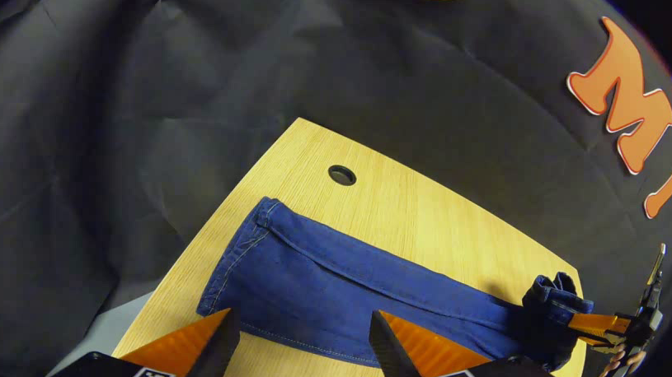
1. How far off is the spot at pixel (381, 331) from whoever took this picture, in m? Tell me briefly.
Roughly 0.125 meters from the viewpoint.
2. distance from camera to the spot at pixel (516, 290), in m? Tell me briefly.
Maybe 0.429 meters.
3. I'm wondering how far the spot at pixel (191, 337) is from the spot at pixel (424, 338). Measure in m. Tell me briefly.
The distance is about 0.112 meters.
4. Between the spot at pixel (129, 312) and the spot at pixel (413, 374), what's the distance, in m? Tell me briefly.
Roughly 1.323 meters in a straight line.
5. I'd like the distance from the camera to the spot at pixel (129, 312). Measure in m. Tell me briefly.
The depth is 0.794 meters.
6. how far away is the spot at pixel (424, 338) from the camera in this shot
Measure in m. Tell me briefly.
Close to 0.105 meters.
